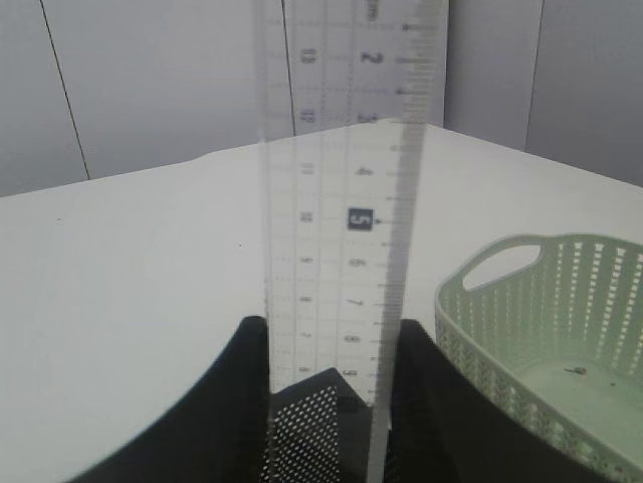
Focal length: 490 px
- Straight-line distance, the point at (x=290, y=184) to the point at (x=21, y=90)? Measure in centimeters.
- My estimate is 80.8 cm.
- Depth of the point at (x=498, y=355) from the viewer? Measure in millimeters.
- Depth: 317 mm.
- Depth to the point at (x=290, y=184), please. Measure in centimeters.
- Its depth is about 9.4 cm.
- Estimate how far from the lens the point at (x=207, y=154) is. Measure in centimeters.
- The point at (x=207, y=154) sits about 81.0 cm away.
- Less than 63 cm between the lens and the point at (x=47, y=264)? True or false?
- true
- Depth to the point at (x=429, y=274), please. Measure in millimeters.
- Estimated at 448 mm.
